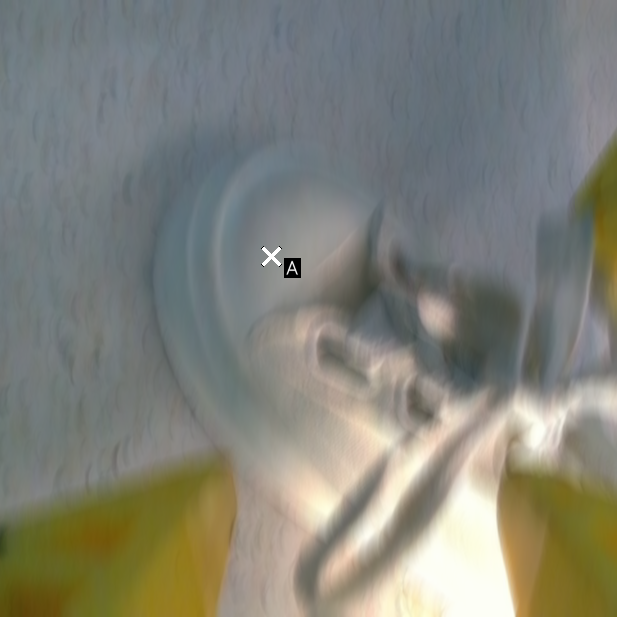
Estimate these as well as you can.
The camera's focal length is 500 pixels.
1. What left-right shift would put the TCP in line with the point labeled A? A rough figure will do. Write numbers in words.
Left three centimetres
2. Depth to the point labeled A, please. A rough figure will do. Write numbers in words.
Fifteen centimetres
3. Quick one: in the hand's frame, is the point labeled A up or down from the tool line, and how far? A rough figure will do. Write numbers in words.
Up two centimetres
